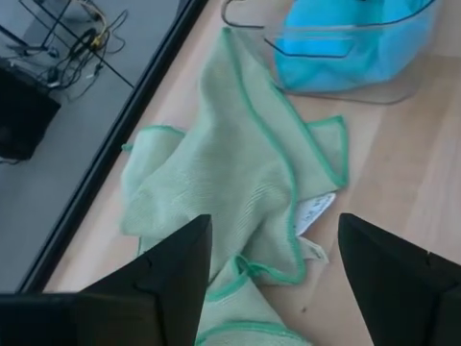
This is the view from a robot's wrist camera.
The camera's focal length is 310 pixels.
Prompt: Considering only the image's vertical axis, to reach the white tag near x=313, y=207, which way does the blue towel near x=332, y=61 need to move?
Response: down

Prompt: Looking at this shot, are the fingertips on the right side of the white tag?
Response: no

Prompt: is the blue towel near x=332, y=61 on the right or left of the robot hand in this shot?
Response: right

